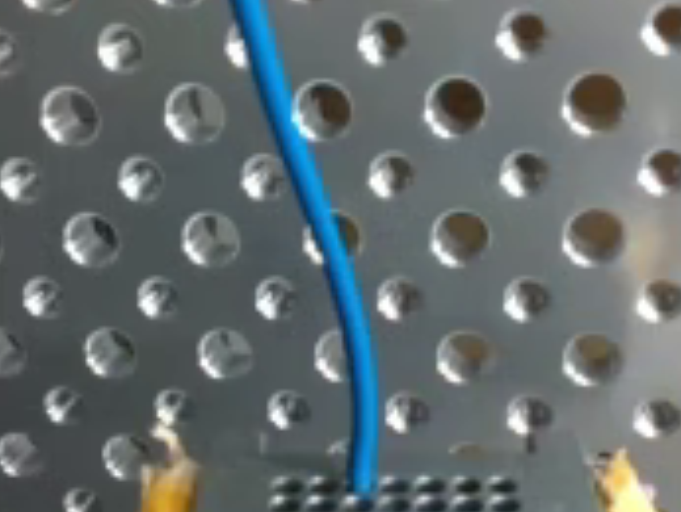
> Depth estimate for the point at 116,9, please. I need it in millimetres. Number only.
181
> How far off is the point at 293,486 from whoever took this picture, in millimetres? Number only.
120
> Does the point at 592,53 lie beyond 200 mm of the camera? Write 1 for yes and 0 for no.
0
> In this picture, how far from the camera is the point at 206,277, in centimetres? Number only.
19
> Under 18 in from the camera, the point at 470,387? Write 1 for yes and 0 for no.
1
